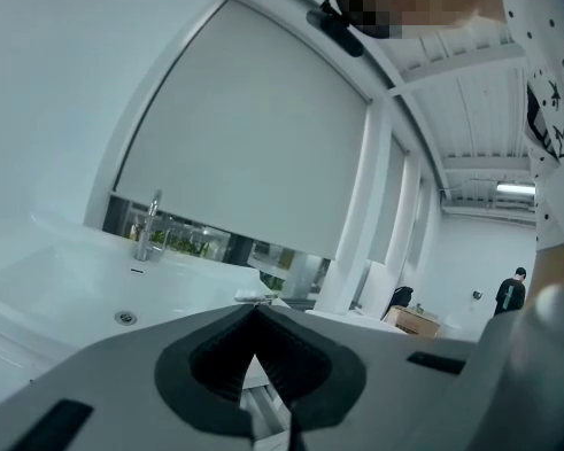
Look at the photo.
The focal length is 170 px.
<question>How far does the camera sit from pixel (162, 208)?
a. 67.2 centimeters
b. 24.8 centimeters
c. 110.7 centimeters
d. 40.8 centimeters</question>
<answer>a. 67.2 centimeters</answer>
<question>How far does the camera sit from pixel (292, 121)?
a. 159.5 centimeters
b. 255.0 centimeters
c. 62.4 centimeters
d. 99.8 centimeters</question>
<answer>d. 99.8 centimeters</answer>
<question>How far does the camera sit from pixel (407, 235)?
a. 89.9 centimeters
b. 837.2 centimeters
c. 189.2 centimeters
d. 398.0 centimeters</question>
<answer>c. 189.2 centimeters</answer>
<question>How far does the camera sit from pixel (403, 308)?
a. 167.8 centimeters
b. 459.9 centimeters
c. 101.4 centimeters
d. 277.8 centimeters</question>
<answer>a. 167.8 centimeters</answer>
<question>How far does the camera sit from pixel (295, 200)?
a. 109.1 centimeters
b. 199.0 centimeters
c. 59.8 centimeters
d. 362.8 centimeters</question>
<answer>a. 109.1 centimeters</answer>
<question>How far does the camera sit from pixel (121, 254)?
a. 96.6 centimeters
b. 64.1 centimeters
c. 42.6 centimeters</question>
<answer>c. 42.6 centimeters</answer>
